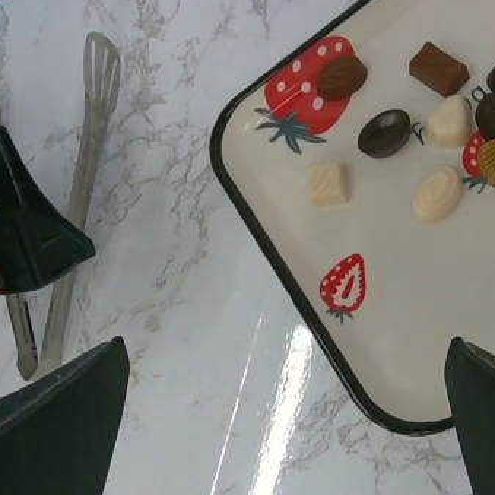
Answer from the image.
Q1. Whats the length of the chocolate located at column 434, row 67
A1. about 36 millimetres

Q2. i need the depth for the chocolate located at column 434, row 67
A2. about 364 millimetres

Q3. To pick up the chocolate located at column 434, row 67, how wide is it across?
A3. about 22 millimetres

